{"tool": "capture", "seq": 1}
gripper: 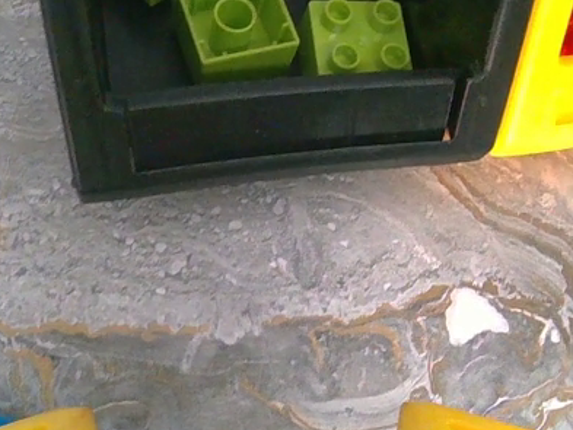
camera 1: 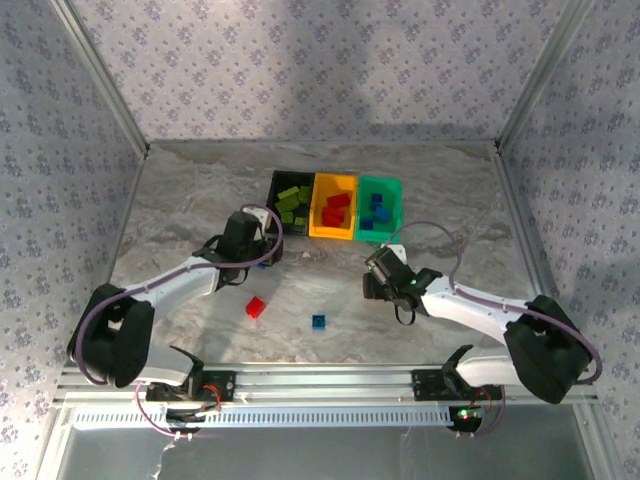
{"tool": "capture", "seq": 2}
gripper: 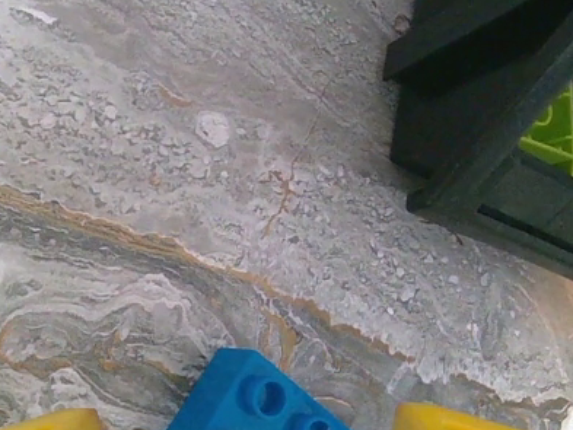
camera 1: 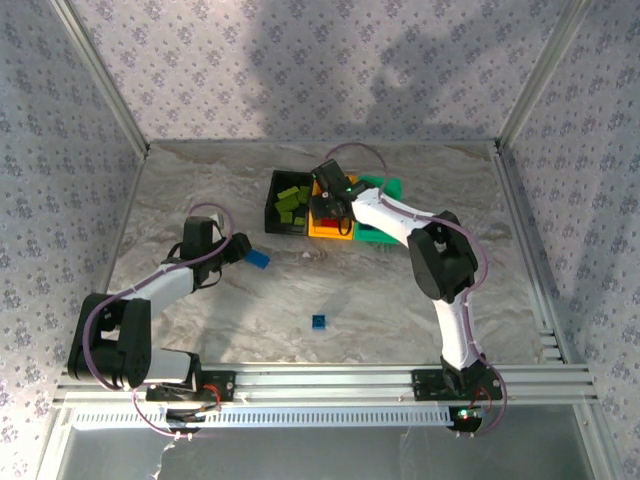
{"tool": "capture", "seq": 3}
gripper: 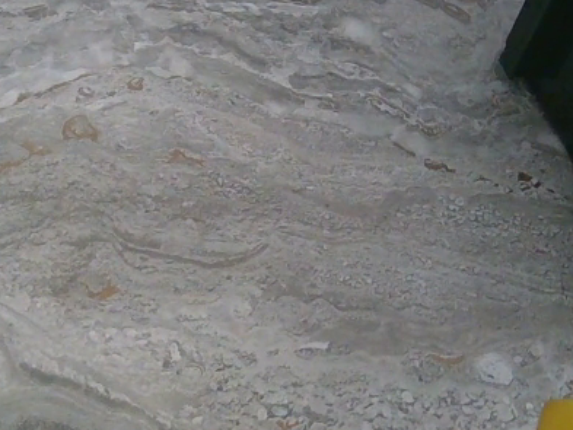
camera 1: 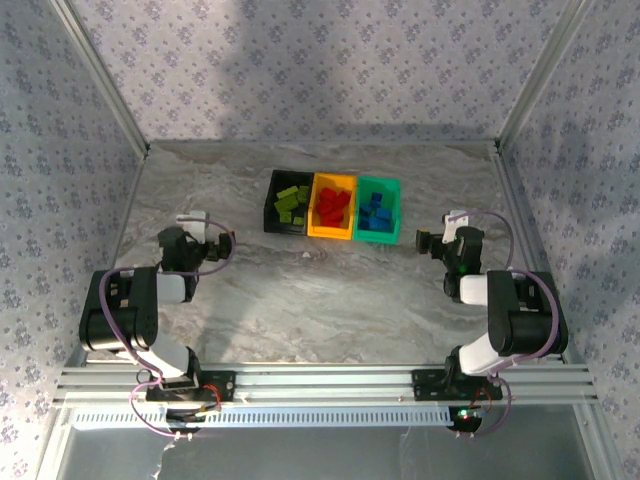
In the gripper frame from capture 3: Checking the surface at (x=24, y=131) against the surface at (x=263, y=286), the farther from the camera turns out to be the surface at (x=24, y=131).
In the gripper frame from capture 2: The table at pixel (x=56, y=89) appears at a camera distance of 138mm.
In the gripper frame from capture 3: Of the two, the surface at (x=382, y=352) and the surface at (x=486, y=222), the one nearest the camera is the surface at (x=382, y=352).
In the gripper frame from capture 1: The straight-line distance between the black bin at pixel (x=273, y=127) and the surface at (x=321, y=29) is 52mm.
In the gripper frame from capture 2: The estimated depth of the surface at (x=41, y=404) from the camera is 124mm.
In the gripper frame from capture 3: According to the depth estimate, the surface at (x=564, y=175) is 231mm from the camera.
